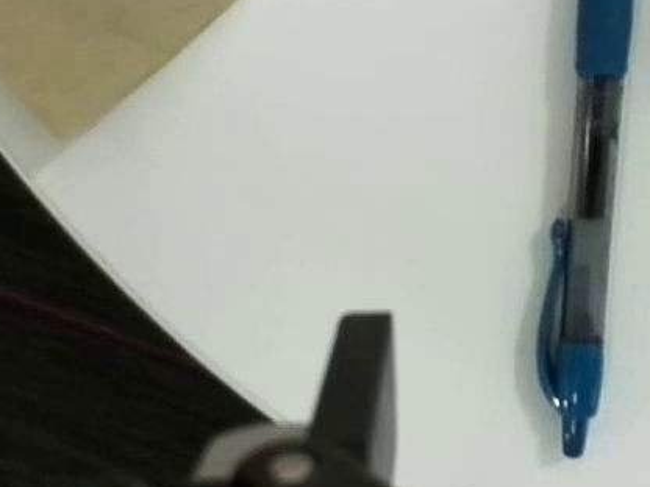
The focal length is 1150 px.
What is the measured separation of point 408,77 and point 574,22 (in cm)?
3.8

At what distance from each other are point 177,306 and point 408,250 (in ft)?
0.174

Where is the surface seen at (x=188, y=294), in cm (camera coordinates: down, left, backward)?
(1.1, 3.0, -26.2)

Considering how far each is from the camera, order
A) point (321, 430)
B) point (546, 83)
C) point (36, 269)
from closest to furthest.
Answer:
point (321, 430) → point (546, 83) → point (36, 269)

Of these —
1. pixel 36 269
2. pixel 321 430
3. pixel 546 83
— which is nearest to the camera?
pixel 321 430

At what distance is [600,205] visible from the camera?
0.801 ft

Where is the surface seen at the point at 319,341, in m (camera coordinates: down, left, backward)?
(0.022, 0.001, -0.263)

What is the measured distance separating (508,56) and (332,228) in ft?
0.179

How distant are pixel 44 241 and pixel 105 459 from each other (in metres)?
0.209

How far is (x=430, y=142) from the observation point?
9.88 inches

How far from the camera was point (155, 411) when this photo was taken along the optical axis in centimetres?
106.5

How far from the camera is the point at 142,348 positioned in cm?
105.1

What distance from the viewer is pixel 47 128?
0.251 m

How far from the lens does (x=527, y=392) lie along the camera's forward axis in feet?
0.867

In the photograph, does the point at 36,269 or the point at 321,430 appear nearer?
the point at 321,430

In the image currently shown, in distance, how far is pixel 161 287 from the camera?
26.2cm

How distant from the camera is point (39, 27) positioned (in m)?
0.248

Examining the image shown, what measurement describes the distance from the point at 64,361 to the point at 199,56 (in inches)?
33.36

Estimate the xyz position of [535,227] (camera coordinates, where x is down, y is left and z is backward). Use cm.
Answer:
(-0.4, -4.7, -25.4)

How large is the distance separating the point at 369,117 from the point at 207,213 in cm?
4.2

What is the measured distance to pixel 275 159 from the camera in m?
0.254

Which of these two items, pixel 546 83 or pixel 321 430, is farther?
pixel 546 83
